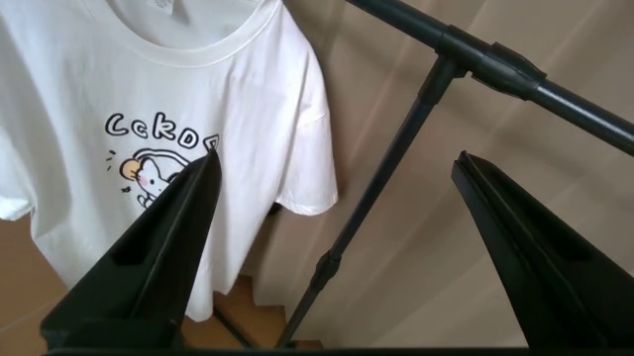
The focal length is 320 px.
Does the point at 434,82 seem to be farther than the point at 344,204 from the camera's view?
No

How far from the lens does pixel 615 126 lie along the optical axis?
0.229m

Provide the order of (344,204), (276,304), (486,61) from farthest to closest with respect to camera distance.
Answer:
(276,304) → (344,204) → (486,61)

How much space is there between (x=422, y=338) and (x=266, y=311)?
0.626 meters

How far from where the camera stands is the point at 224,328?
45.90 inches

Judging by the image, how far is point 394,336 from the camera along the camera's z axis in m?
0.951

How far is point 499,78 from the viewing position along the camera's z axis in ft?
0.844

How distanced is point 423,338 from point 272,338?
575 millimetres

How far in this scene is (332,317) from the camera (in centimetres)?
112.2

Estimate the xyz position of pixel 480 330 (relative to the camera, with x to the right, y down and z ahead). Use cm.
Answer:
(37.2, 34.1, 71.1)

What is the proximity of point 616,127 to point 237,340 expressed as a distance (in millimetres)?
1216

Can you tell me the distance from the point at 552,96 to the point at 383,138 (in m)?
0.423

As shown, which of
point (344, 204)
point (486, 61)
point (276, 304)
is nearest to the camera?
point (486, 61)

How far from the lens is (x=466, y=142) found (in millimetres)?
554

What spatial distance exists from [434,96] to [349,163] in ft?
1.498

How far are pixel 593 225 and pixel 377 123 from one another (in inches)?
15.28

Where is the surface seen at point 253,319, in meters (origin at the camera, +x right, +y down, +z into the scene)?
(-0.235, 0.539, 1.222)

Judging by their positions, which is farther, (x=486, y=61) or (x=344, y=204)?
(x=344, y=204)

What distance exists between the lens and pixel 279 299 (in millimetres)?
1302

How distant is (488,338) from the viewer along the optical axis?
0.717 metres

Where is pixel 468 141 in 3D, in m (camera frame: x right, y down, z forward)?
(0.264, -0.064, 0.550)

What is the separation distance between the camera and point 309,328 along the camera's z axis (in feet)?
4.205
